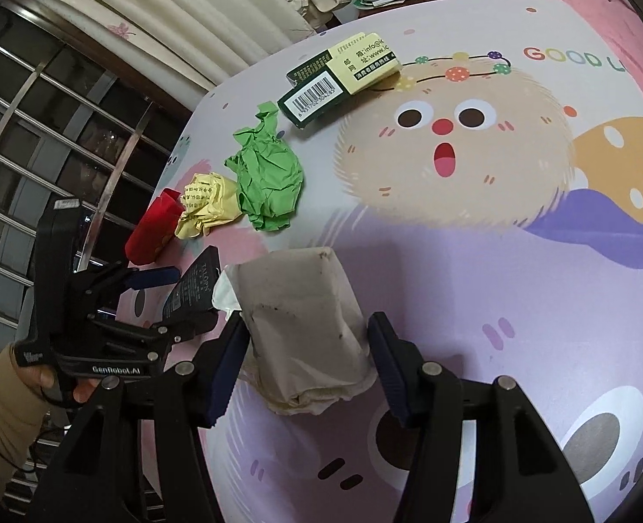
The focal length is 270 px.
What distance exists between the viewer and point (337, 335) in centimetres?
9.5

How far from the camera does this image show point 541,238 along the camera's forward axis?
0.100 meters

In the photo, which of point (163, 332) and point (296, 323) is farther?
point (163, 332)

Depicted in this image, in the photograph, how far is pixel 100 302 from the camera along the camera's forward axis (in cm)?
16.0

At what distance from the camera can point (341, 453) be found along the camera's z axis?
0.120 metres

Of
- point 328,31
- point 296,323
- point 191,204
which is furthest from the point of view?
point 328,31

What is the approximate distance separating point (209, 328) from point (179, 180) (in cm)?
28.2

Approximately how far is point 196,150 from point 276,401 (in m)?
0.394

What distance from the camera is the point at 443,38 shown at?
172 millimetres

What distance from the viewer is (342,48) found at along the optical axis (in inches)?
7.73

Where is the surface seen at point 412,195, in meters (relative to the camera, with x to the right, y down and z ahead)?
(0.054, -0.038, 0.149)

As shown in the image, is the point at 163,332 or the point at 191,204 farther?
the point at 191,204

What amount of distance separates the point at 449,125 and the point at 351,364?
0.156m

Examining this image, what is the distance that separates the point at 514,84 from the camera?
124 millimetres

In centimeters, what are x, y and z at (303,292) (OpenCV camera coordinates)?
(-0.6, 1.0, 9.0)

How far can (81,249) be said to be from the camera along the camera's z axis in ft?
1.660

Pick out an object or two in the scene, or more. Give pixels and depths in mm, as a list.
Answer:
- beige crumpled paper wad [304,324]: 93 mm
